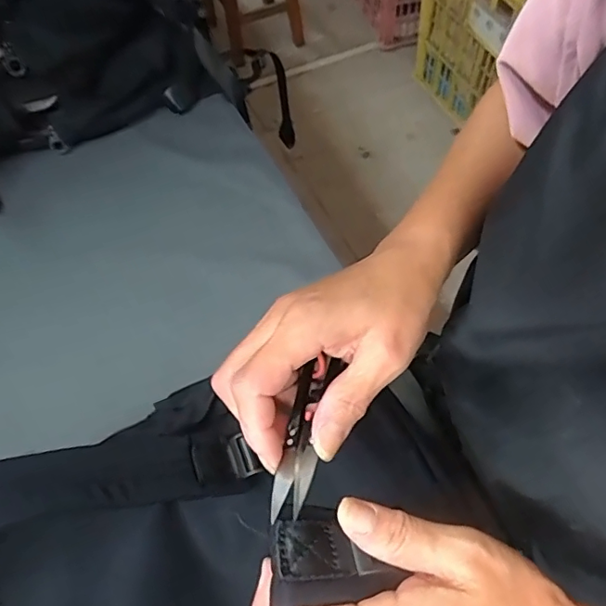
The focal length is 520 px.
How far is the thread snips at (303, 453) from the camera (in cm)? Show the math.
Opposite edges: (316, 364), (271, 525)
Physical span ≈ 7.9 cm
Span in pixels = √((316 - 271)² + (525 - 364)²) = 167 px
Distance = focal length · physical span / span in pixels = 520 · 7.9 / 167 = 24.6 cm
